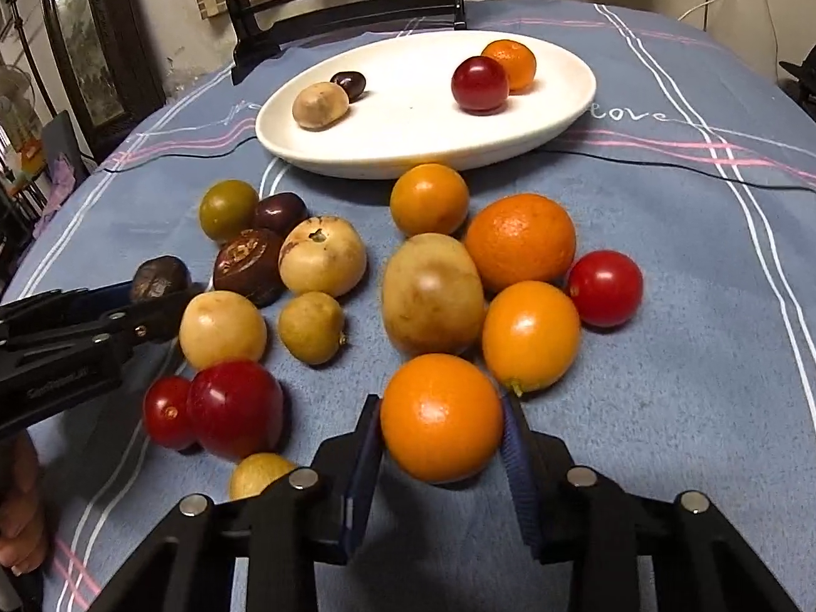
Q: Which half of a non-mirrored copy of this photo contains the larger dark red fruit seen at x=235, y=400, right or left?
A: left
Q: If you removed whichever of the larger dark red fruit seen at x=235, y=400 or the orange fruit seen at x=440, y=409 is further right in the image, which would remain?
A: the larger dark red fruit
Q: With sorted(objs, key=lambda o: o.x), would the black stand seen at x=256, y=46 appear before or after a detection at the image's centre column?
A: before
